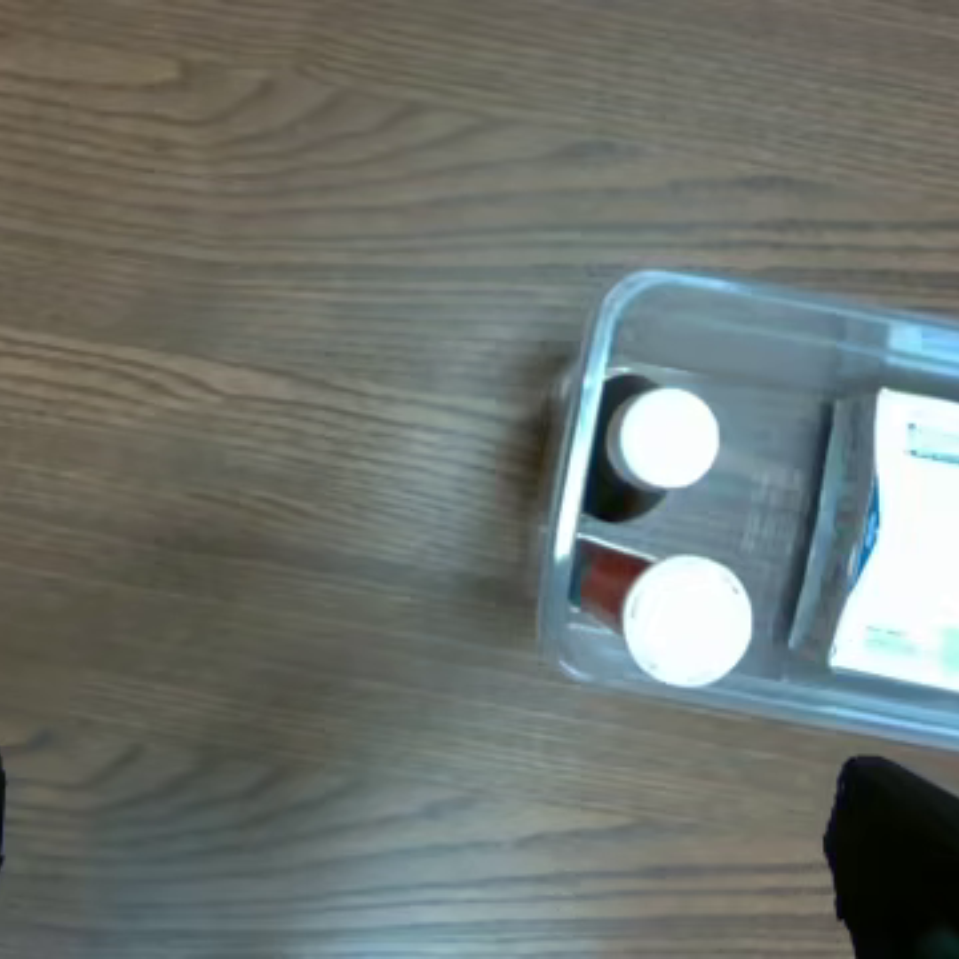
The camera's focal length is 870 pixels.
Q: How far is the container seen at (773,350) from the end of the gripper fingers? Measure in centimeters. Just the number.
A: 32.9
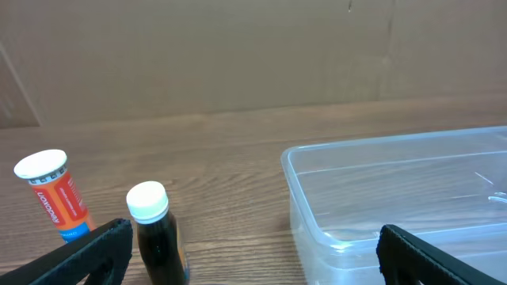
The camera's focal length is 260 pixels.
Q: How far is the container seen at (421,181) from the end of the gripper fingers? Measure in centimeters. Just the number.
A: 32.5
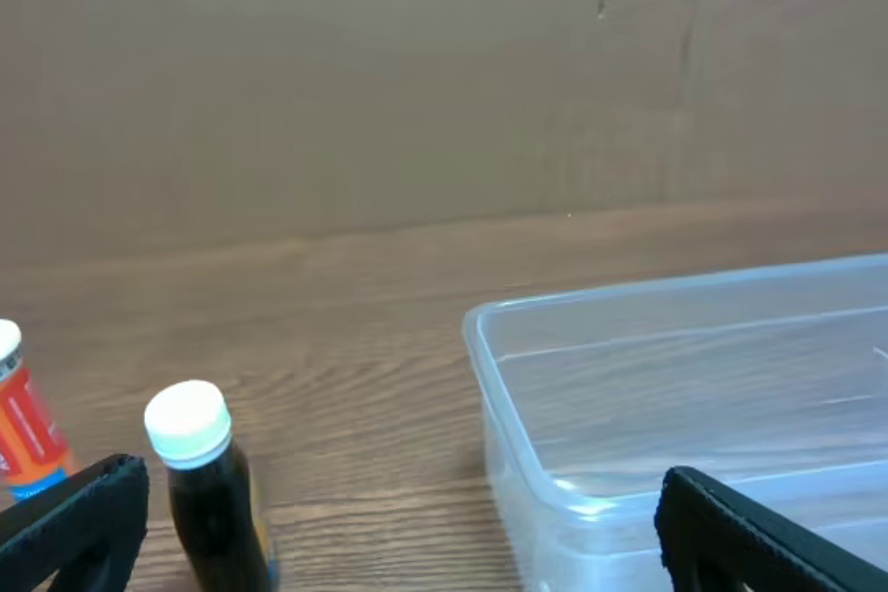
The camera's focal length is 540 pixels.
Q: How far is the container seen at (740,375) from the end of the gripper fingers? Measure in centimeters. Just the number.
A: 31.9
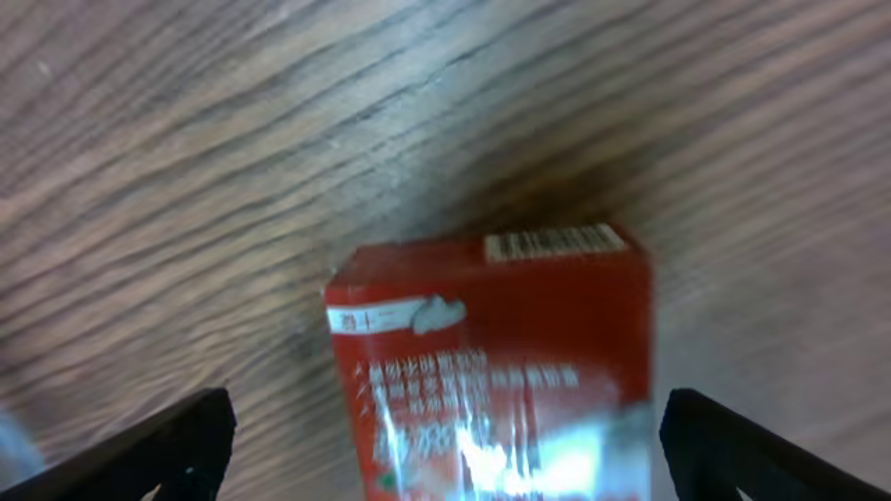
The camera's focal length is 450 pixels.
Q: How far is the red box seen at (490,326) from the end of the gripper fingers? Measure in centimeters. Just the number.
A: 2.1
